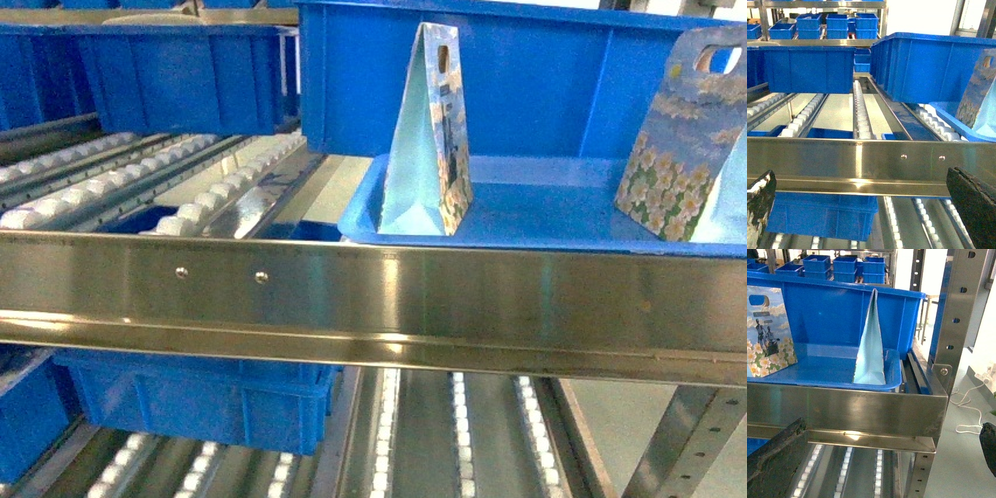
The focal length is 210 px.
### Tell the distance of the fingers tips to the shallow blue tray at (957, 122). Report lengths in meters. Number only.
0.347

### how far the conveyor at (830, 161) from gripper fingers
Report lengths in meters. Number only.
0.228

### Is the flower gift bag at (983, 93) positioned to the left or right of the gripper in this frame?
right

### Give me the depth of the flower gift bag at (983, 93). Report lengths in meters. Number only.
0.362

